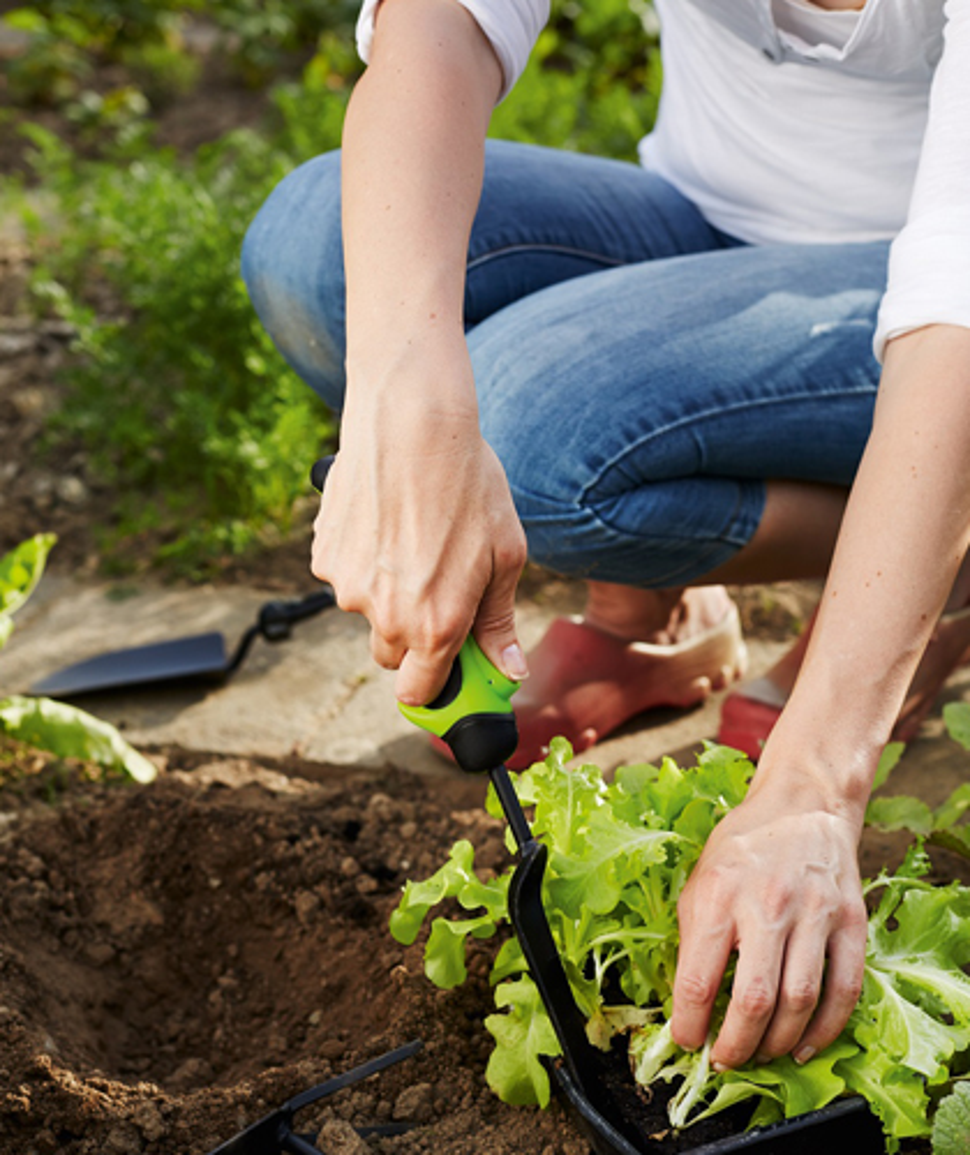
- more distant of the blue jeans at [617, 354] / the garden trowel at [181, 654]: The garden trowel
